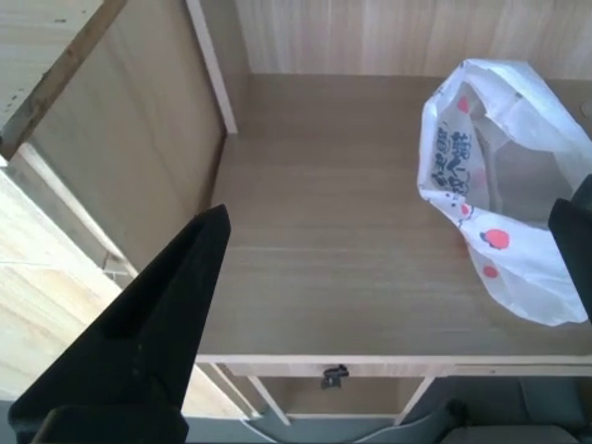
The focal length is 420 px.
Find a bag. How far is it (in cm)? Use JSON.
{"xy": [509, 155], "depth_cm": 60.3}
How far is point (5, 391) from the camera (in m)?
0.959
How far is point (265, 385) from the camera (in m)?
0.718
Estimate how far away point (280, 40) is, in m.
0.652
